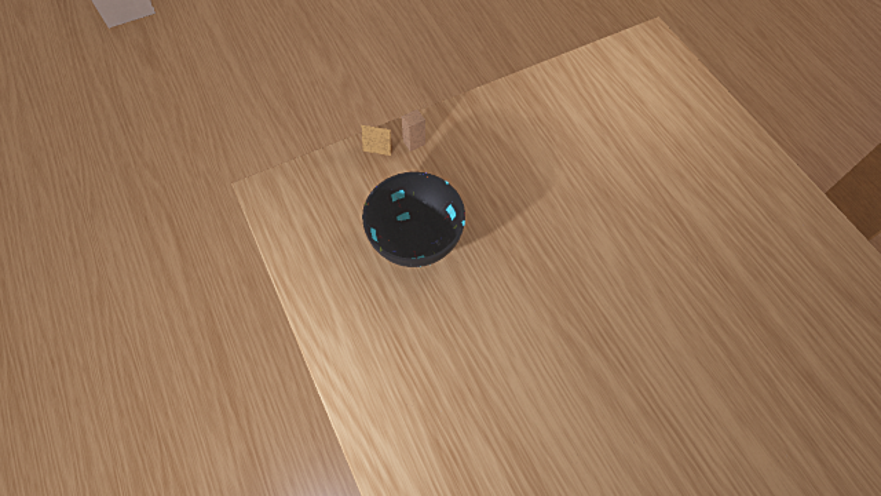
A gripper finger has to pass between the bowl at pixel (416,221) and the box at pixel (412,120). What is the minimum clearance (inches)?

about 3.9 in

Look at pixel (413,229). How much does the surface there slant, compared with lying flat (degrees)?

about 1 deg

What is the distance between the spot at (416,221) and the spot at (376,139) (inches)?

about 6.5 in

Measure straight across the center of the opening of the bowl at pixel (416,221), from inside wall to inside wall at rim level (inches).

about 5.9 in

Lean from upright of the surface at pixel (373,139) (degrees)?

about 14 deg

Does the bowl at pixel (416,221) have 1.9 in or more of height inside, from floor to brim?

yep

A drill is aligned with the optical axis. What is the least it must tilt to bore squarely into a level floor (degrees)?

about 27 deg

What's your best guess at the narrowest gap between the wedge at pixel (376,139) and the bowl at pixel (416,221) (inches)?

about 4.2 in

